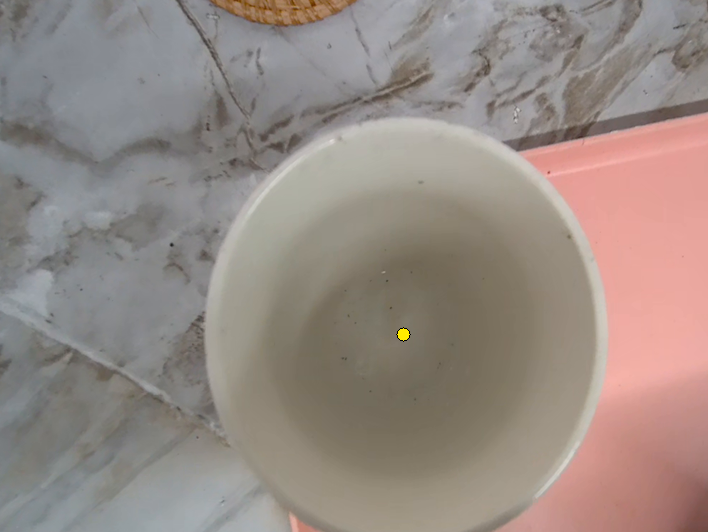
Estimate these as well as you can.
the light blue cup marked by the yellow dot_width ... 3.2 inches.
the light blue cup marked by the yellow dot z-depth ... 7.7 inches.
